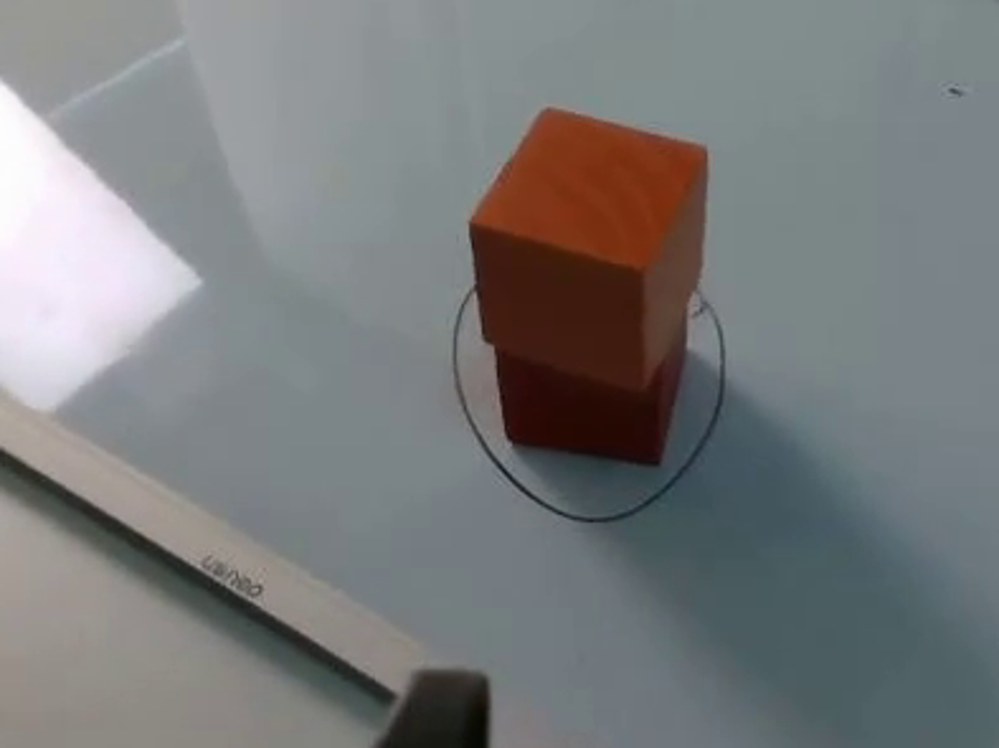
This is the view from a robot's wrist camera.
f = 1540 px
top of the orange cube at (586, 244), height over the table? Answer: Around 11 cm
